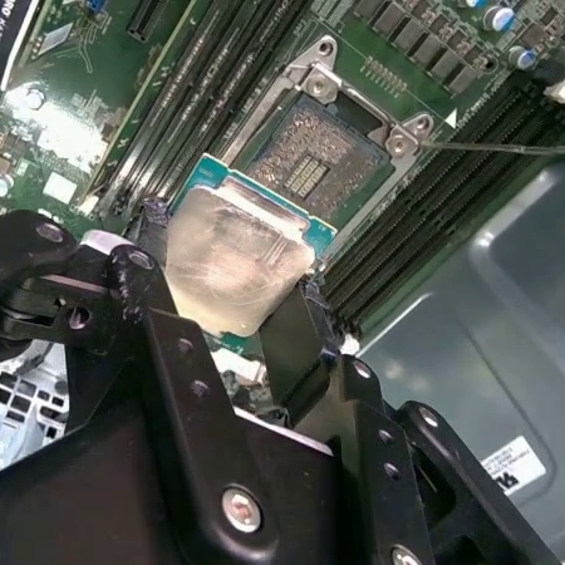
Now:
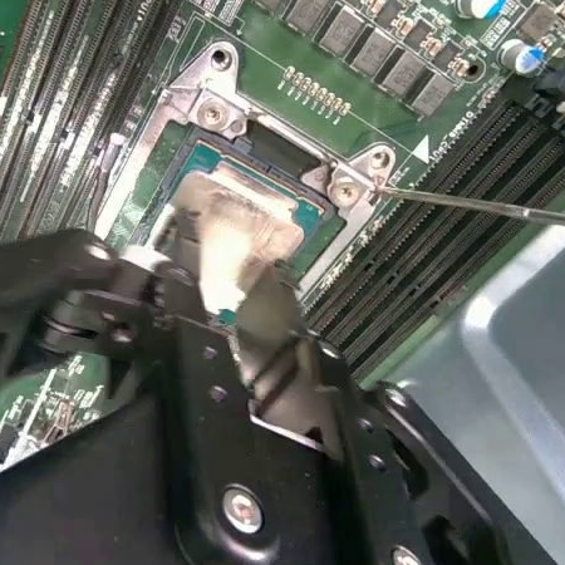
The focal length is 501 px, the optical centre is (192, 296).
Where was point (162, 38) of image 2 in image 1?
[289, 33]
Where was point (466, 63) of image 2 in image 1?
[485, 60]
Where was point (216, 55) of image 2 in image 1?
[322, 46]
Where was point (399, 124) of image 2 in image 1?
[438, 100]
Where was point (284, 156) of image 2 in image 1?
[359, 118]
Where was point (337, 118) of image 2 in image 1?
[397, 93]
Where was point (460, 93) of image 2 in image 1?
[480, 80]
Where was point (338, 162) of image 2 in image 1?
[395, 124]
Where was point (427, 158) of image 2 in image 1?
[454, 125]
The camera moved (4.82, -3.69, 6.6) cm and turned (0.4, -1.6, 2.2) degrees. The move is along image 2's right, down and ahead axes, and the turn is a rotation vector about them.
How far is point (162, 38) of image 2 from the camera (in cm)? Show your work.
Same point in image 1: (289, 33)
Lens distortion: small
Corrected for the turn = (289, 33) rotated by (-0.4, 1.6, -2.2) degrees = (293, 32)
Parallax in x = 293 − 162 = 131 px
Pixels from centre = 293 − 192 = 101 px
Depth = (focal length × move right − pixels from centre × move ahead) / parallax = (501 × 4.82 − 101 × 6.6) / 131 = (2414.82 − 666.6) / 131 = 1748.22 / 131 = 13.3 cm
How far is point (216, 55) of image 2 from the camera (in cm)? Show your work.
Same point in image 1: (322, 46)
Lens distortion: small
Corrected for the turn = (322, 46) rotated by (-0.4, 1.6, -2.2) degrees = (327, 43)
Parallax in x = 327 − 216 = 111 px
Pixels from centre = 327 − 192 = 135 px
Depth = (focal length × move right − pixels from centre × move ahead) / parallax = (501 × 4.82 − 135 × 6.6) / 111 = (2414.82 − 891) / 111 = 1523.82 / 111 = 13.7 cm
